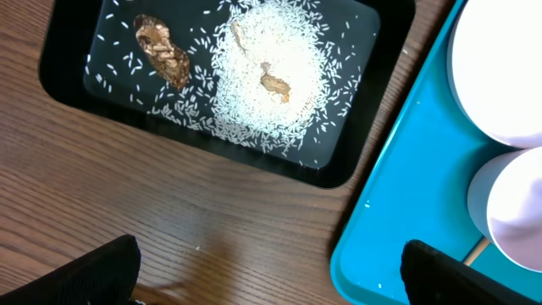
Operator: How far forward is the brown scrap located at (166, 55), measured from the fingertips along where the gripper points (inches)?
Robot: 6.7 in more.
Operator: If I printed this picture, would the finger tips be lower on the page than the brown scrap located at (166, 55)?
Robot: Yes.
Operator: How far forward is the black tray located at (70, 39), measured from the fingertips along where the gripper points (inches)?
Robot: 6.7 in more.
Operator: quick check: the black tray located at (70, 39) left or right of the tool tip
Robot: Confirmed: left.
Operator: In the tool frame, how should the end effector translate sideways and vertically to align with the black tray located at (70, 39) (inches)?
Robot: It's 6.5 in left and 2.3 in up in the gripper's frame.
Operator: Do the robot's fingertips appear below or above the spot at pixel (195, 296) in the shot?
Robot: The robot's fingertips appear above the spot at pixel (195, 296) in the shot.
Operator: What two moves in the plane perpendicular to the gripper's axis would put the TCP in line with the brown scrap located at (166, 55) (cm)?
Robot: Go 8.8 cm left and 4.5 cm up.
